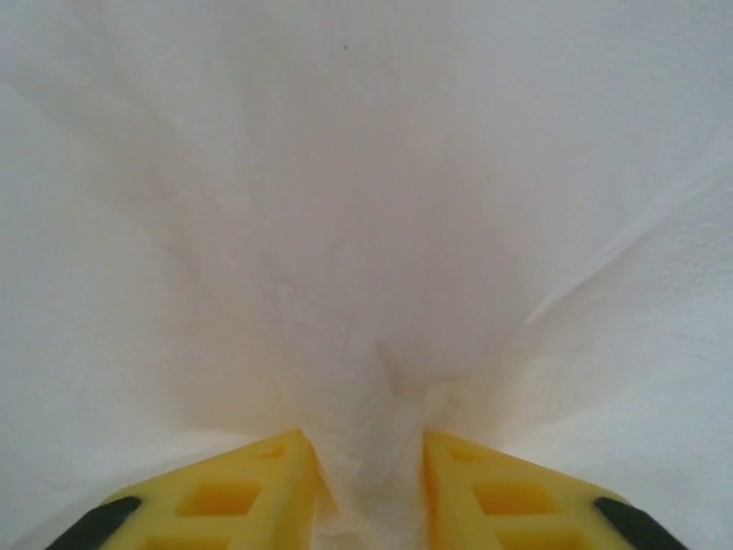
the point at (292, 510) range from camera = 7.0 cm
the point at (699, 434) compared to the point at (708, 55), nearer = the point at (708, 55)
the point at (708, 55) distance from the napkin near (367, 229) = 6.0 cm
the point at (633, 219) range from camera = 7.8 cm
line length the point at (633, 219) to the point at (273, 290) = 6.5 cm
